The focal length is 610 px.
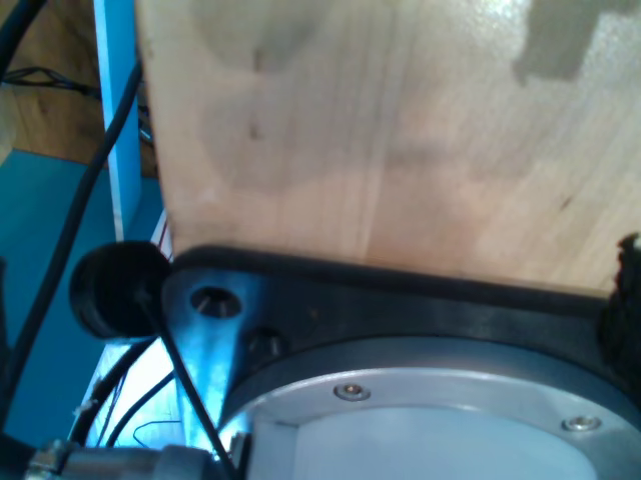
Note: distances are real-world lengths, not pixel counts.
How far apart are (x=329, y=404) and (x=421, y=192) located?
6.1cm

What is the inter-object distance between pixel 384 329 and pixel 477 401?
27 millimetres

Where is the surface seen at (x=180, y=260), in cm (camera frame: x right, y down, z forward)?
(-2.9, 0.4, 12.9)

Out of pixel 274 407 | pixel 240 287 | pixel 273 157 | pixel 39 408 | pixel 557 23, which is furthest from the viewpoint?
pixel 39 408

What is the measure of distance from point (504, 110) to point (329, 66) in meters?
0.03

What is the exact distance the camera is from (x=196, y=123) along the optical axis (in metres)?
0.10

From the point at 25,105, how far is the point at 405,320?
1297mm

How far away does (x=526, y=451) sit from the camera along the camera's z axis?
0.14 metres

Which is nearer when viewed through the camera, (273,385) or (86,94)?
(273,385)

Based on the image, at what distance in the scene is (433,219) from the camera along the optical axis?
116mm

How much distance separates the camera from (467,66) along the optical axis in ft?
0.30

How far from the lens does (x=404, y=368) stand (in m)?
0.13

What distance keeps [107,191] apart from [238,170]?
4.242ft

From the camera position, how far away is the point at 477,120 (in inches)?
3.90

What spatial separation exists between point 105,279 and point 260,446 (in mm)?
55

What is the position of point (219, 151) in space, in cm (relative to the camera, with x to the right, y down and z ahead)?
(-1.7, -1.6, 10.8)

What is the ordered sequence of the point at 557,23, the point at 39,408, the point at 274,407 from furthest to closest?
the point at 39,408 > the point at 274,407 > the point at 557,23

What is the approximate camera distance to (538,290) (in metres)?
0.13

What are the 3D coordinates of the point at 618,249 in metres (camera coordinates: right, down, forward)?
(0.057, 0.001, 0.117)

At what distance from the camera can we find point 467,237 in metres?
0.12

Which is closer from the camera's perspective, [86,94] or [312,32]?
[312,32]

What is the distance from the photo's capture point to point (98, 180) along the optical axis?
1.34 m

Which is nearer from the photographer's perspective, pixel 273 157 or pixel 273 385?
pixel 273 157
